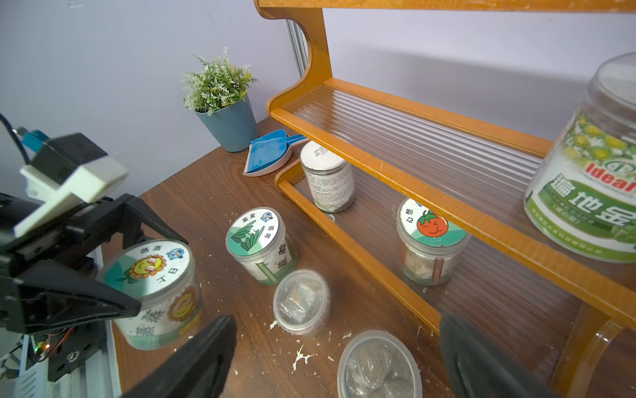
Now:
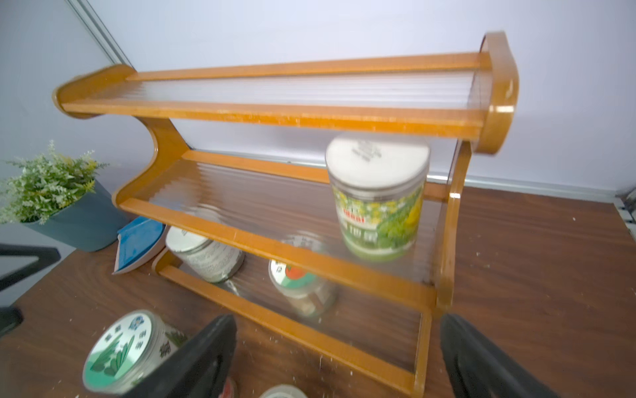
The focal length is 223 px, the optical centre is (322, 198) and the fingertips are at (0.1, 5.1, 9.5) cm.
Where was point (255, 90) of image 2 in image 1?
out of view
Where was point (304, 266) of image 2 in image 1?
[468, 223]
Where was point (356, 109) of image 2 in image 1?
out of view
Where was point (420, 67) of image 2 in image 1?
out of view
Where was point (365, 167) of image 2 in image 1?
out of view
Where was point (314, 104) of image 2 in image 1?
out of view
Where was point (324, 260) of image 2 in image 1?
[496, 225]
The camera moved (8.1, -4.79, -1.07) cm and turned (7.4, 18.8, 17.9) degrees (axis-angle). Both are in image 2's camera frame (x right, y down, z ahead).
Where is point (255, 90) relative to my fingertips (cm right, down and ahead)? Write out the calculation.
Match in image 1: out of view, so can't triangulate
Depth by eye ≈ 20.7 cm
Right of the camera ≈ -6.2 cm
Down from the camera ≈ -9.4 cm
Offset = (right, down, depth) - fingertips = (-6.2, -9.4, 20.7) - (0.1, 5.1, 9.5) = (-6.3, -14.5, 11.2) cm
Between the fingers? no
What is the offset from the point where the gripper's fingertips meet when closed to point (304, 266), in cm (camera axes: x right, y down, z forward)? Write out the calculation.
Match in image 1: (468, 223)
Lens distortion: small
With the camera's turn undone = (468, 223) rotated by (-7.4, -18.8, -17.9) degrees = (386, 217)
Shift in x = 386 - 304 = 82 px
Pixels from centre = 386 - 322 = 64 px
Depth = (focal length · move right - pixels from centre · move ahead) / shift = (223 · 8.1 - 64 · (-1.07)) / 82 = (1806.3 - (-68.48)) / 82 = 1874.78 / 82 = 22.9 cm
Right of the camera ≈ -1.9 cm
Down from the camera ≈ 6.4 cm
Offset = (right, down, depth) - fingertips = (-1.9, 6.4, 22.9) - (0.1, 5.1, 9.5) = (-2.0, 1.3, 13.4) cm
Between the fingers? no
